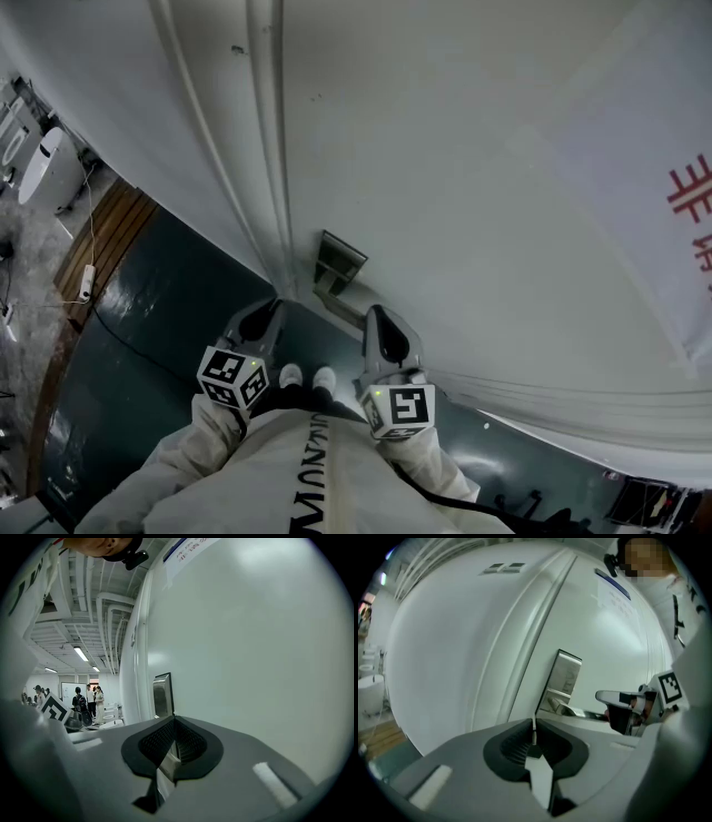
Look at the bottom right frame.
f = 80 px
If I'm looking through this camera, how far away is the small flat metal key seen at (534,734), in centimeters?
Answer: 9.7
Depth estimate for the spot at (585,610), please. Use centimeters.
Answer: 19.1
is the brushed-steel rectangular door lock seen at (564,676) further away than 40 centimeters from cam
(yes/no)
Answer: No
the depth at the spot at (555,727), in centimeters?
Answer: 7.7
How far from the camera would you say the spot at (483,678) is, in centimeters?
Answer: 17.6
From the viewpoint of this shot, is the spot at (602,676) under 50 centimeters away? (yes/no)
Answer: Yes
